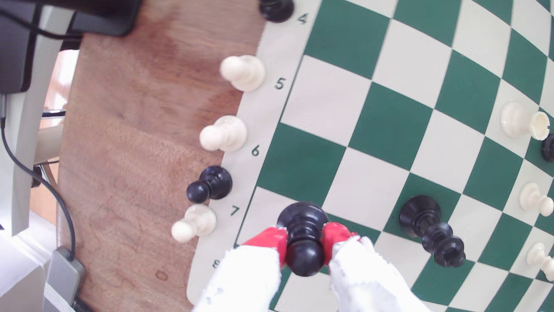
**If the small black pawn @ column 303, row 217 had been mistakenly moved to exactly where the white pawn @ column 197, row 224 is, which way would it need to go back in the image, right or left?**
Right.

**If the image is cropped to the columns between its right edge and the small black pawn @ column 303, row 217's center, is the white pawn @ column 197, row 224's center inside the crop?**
No.

